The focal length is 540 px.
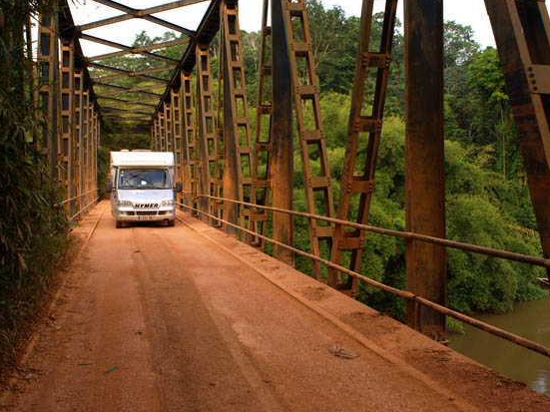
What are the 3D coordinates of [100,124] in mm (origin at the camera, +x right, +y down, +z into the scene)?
(-16286, -7661, 51299)

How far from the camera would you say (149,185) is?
19.0 metres

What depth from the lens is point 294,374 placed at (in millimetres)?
4038

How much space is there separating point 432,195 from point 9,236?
3.60 meters

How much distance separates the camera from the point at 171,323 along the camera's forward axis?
5656 mm

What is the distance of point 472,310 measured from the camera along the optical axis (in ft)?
79.8

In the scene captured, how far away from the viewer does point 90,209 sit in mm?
29842

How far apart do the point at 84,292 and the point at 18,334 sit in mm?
2686

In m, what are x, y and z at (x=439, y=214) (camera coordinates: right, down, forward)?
(1.58, 0.09, 5.10)

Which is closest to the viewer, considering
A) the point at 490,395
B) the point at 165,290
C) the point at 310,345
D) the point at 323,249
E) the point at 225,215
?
the point at 490,395

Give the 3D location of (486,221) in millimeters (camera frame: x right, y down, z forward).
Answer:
(8585, 648, 21473)

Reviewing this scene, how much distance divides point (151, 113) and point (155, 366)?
40357 mm

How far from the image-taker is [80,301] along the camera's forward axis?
6869 millimetres

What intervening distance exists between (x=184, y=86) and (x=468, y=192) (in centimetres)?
1369

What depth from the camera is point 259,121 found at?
1214cm

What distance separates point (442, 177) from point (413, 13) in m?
1.60

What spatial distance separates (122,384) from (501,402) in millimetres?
2585

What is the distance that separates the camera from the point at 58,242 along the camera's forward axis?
8.36 metres

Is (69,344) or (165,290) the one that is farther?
(165,290)

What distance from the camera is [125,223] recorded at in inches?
775

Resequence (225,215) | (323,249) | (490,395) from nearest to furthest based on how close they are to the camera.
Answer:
(490,395), (225,215), (323,249)

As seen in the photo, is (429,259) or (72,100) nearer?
(429,259)
